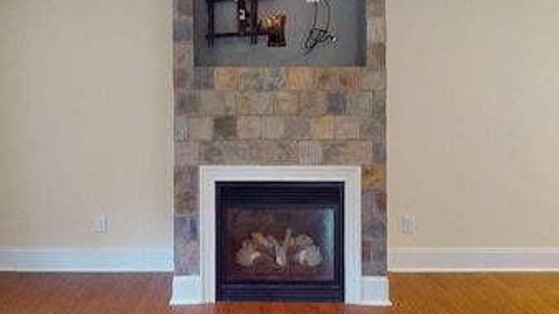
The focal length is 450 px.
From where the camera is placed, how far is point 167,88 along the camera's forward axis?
3.25 metres

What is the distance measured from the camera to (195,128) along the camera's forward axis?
2785 millimetres

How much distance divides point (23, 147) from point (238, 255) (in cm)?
181

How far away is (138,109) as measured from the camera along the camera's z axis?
10.7 feet

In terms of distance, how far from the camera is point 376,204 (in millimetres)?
2915

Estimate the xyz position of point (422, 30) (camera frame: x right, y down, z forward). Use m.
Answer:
(1.06, -0.95, 3.34)

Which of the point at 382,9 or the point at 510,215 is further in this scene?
the point at 510,215

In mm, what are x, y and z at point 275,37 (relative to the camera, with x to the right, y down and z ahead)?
(-34, -805, 2915)

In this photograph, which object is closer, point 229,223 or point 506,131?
point 229,223

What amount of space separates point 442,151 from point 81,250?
9.20 feet

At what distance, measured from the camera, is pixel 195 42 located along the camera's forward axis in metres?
2.94

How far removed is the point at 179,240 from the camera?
2.86 meters

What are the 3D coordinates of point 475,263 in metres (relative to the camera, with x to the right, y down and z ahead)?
(1.44, 0.77, 3.57)

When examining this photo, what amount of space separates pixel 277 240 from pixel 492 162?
69.2 inches

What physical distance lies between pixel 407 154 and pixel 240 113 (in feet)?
4.56

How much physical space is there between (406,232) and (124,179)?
214 cm

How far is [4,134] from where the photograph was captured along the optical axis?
3205 millimetres

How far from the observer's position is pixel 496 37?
3.40 meters

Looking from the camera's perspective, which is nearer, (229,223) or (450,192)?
(229,223)

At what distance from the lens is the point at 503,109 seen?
11.4 ft

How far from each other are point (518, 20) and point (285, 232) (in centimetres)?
234
